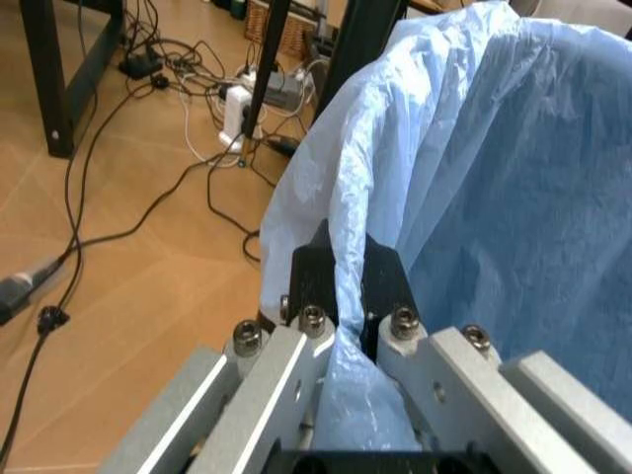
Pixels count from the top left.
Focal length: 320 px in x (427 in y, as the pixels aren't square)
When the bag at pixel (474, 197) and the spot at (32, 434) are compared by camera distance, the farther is the spot at (32, 434).
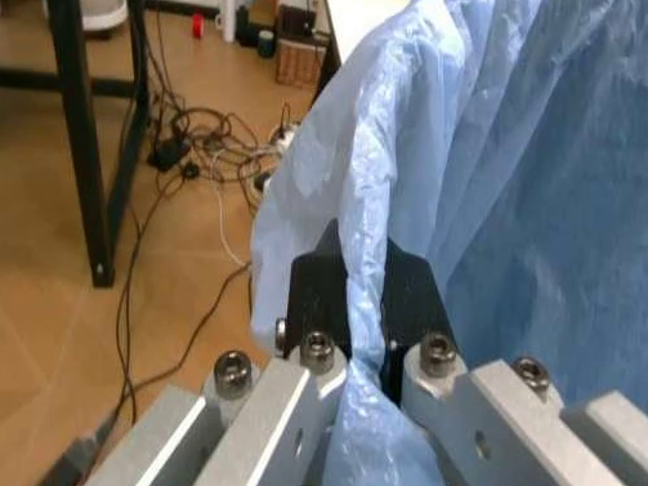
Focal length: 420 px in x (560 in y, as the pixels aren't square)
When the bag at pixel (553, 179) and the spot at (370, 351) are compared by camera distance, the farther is the bag at pixel (553, 179).
